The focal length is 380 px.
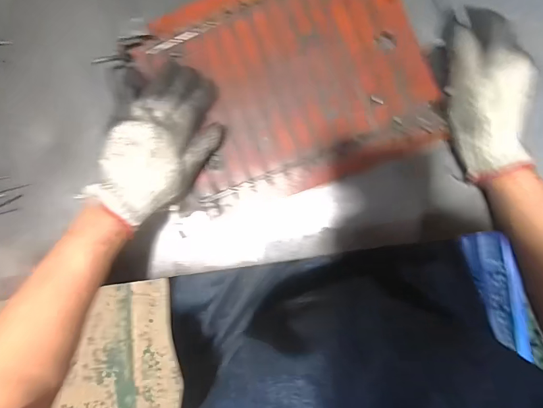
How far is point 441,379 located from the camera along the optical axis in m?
0.247

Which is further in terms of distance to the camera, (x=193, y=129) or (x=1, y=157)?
(x=1, y=157)

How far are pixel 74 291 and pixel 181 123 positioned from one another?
186 millimetres

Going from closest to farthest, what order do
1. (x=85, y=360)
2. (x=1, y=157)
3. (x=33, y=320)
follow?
(x=33, y=320) < (x=1, y=157) < (x=85, y=360)

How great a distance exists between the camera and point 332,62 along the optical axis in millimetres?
412

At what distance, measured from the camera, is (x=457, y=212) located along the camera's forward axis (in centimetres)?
40.4

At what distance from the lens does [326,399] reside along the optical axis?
0.226 meters

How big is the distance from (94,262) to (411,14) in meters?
0.404

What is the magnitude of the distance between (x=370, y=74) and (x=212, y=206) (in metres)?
0.217

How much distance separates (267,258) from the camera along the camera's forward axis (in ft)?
1.368

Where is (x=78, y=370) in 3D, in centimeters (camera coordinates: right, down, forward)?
(-60.5, 52.0, 111.5)

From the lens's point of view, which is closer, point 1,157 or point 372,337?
point 372,337

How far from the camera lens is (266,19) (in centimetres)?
41.6

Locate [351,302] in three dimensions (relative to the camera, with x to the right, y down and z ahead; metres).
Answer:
(0.078, 0.099, 0.382)

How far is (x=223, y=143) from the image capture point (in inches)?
16.14

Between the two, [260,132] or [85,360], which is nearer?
[260,132]

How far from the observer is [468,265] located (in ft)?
1.503

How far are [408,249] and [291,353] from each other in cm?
26.9

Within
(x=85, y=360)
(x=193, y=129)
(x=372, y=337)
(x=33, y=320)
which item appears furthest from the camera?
(x=85, y=360)

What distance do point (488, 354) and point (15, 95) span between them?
556 mm

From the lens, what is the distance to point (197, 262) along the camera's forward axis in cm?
43.7

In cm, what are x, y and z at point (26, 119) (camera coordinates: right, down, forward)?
(-30.1, -10.3, 44.4)

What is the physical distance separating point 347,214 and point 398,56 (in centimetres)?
17.2
